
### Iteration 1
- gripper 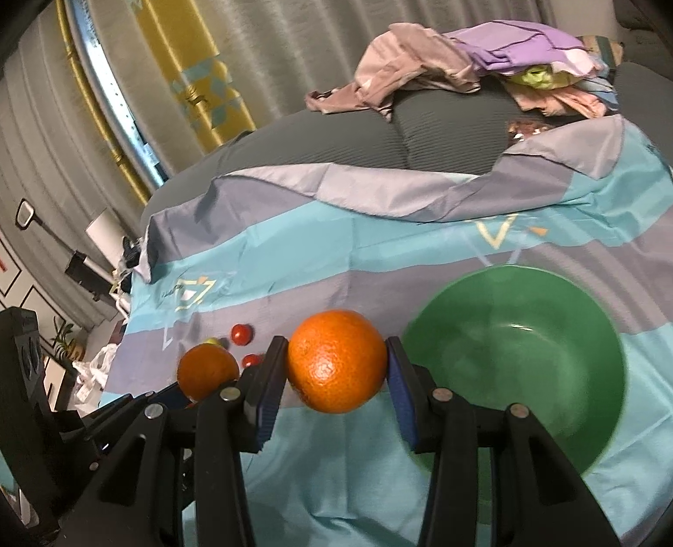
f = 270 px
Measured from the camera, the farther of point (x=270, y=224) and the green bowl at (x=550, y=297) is point (x=270, y=224).
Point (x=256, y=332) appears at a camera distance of thirty-seven centimetres.
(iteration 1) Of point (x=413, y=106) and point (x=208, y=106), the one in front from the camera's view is point (x=413, y=106).
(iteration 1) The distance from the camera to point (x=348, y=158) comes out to forty-nine centimetres.

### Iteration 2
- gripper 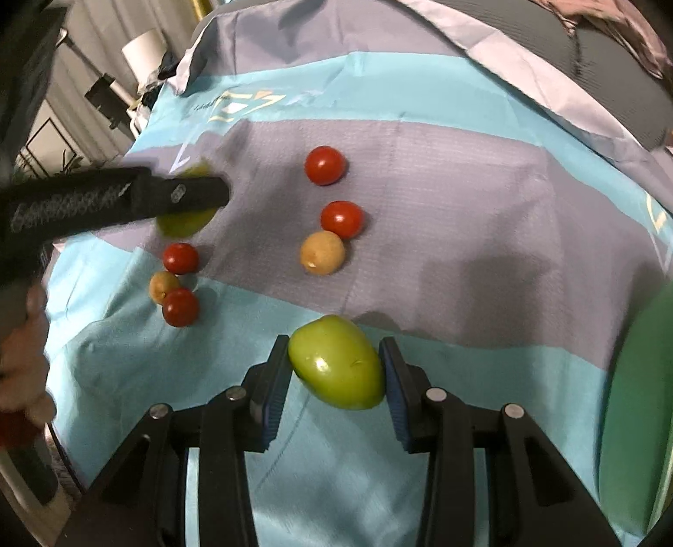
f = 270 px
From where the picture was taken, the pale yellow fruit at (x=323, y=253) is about fifteen centimetres away.
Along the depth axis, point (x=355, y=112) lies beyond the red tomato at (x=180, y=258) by three centimetres.
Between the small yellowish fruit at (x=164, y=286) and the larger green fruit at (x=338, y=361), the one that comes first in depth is the larger green fruit.
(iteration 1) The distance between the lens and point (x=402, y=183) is forty-three centimetres.
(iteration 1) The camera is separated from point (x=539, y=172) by thirty-four centimetres.

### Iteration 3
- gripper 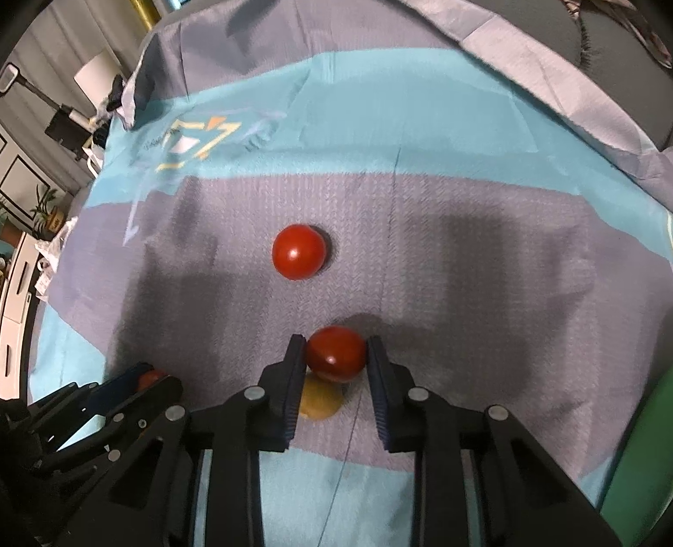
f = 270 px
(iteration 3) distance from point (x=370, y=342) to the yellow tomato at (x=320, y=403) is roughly four centimetres
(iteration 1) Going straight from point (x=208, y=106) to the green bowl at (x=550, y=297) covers one hundred eight centimetres.
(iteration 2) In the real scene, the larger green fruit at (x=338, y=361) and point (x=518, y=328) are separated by nine centimetres, point to point.
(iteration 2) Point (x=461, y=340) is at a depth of thirteen centimetres.
